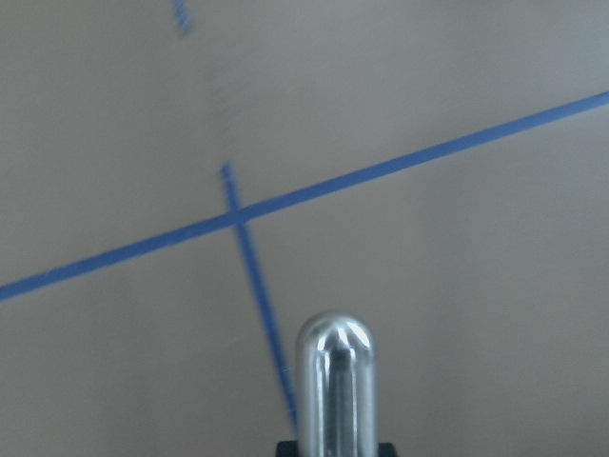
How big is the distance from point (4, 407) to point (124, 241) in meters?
0.128

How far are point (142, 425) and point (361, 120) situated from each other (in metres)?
0.257

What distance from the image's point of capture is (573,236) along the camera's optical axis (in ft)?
1.072

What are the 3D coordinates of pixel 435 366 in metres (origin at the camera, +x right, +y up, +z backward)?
(0.090, -0.093, -0.306)

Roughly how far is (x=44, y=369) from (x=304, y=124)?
0.242 m

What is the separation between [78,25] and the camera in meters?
0.327

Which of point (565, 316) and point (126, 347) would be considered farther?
point (565, 316)

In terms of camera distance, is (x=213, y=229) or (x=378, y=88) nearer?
(x=213, y=229)

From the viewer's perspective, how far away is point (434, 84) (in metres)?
0.337

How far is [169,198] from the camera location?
310 millimetres

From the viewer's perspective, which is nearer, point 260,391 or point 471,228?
point 260,391

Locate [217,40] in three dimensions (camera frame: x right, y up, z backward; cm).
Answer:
(-6.5, 14.3, -33.1)

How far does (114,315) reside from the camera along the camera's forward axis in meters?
0.295

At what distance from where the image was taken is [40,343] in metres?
0.289

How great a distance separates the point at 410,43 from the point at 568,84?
0.417 feet

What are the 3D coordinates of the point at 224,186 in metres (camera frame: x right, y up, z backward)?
(-0.057, 0.032, -0.314)

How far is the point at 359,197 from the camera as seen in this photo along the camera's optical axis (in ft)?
1.048

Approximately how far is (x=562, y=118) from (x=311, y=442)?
0.318 meters

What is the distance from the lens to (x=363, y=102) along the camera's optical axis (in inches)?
13.00

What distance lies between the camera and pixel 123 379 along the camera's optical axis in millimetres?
288

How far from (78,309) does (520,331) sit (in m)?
0.305
